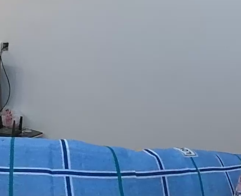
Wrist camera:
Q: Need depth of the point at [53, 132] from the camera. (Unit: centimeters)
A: 151.4 cm
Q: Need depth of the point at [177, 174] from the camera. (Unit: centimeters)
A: 35.4 cm
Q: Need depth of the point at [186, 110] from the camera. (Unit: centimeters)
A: 125.2 cm
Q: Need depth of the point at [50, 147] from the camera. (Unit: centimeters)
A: 31.6 cm
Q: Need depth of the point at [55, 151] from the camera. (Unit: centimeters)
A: 31.1 cm
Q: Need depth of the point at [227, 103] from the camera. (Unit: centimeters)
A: 117.8 cm
